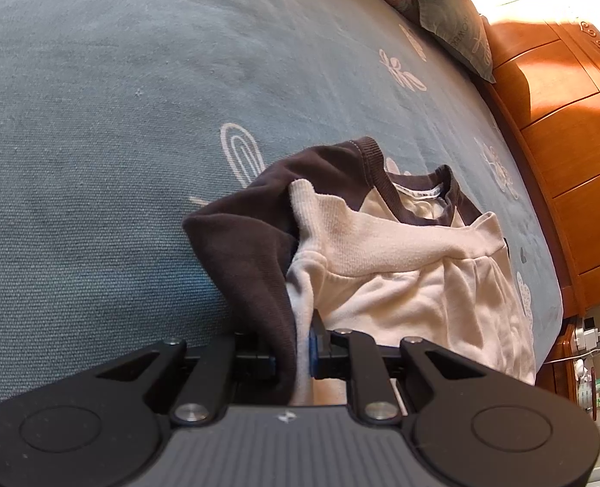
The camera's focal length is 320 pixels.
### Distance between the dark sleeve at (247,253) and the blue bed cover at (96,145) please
9.4 centimeters

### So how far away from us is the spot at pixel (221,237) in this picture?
11.2 centimeters

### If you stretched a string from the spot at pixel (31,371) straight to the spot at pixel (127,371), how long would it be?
5.5 centimeters

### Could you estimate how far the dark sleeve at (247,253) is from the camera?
11.6 centimeters

